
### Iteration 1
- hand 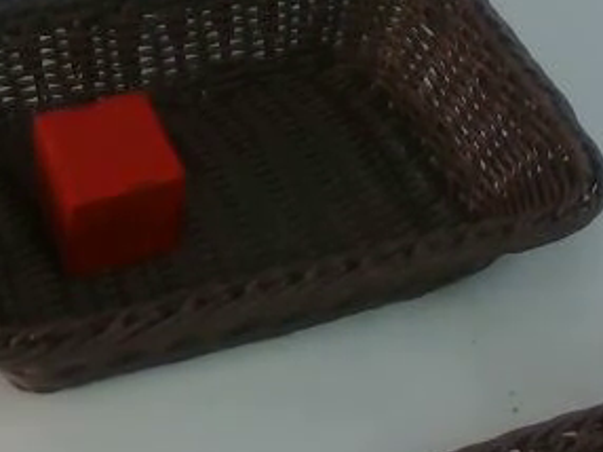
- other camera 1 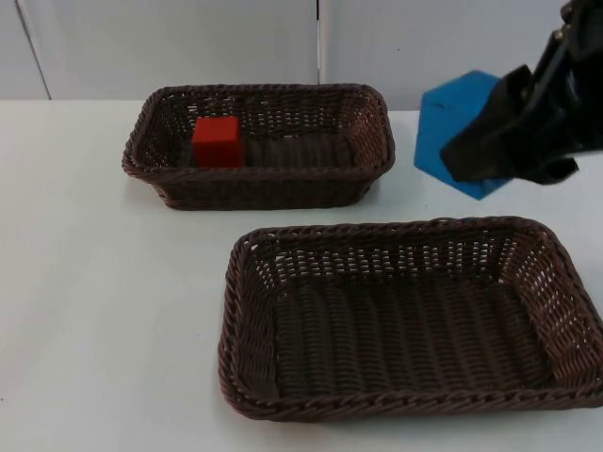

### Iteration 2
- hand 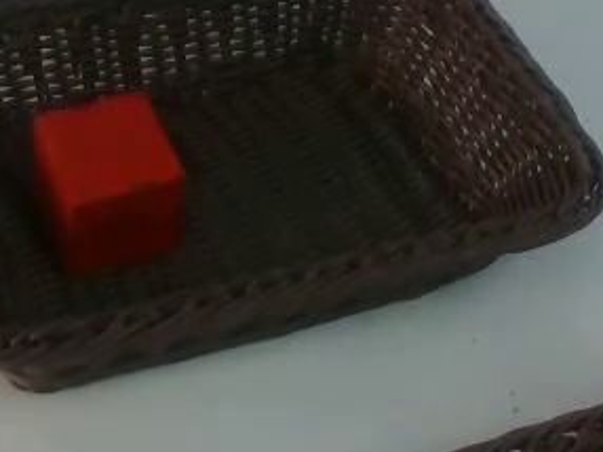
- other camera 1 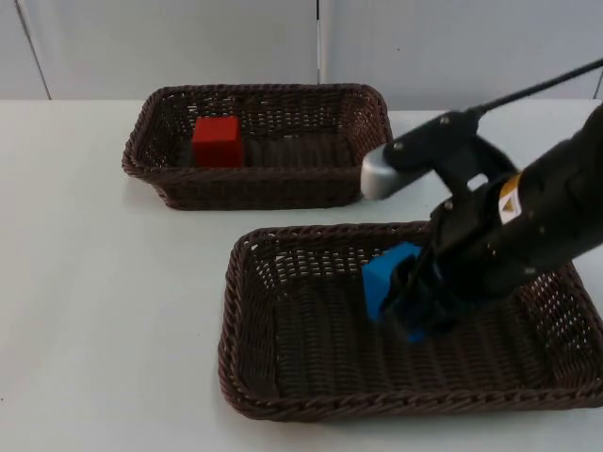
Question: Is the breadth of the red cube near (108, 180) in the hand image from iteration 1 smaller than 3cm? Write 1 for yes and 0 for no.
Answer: 0

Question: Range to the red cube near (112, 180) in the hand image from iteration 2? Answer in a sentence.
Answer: The camera is separated from the red cube near (112, 180) in the hand image from iteration 2 by 51.1cm.

